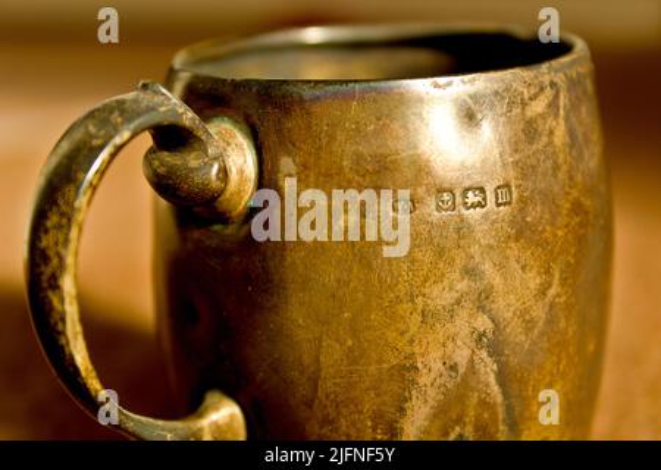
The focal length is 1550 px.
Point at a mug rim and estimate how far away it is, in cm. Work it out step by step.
Position in the image: (376, 40)
Opposite edges: (177, 52), (588, 49)
Apparent span = √((588 - 177)² + (52 - 49)²) = 411 px
Actual span ≈ 7.2 cm
Depth = focal length · actual span / apparent span = 1550 · 7.2 / 411 = 27.2 cm
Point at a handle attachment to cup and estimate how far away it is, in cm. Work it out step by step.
Position in the image: (66, 209)
Opposite edges: (119, 426), (143, 82)
Apparent span = √((143 - 119)² + (426 - 82)²) = 345 px
Actual span ≈ 4.4 cm
Depth = focal length · actual span / apparent span = 1550 · 4.4 / 345 = 19.8 cm
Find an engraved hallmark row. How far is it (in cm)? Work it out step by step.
Position in the image: (473, 199)
Opposite edges: (436, 201), (513, 194)
Apparent span = √((513 - 436)² + (201 - 194)²) = 77 px
Actual span ≈ 1.0 cm
Depth = focal length · actual span / apparent span = 1550 · 1.0 / 77 = 20.1 cm
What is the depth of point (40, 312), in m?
0.199
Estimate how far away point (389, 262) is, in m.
0.210
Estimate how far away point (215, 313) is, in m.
0.221
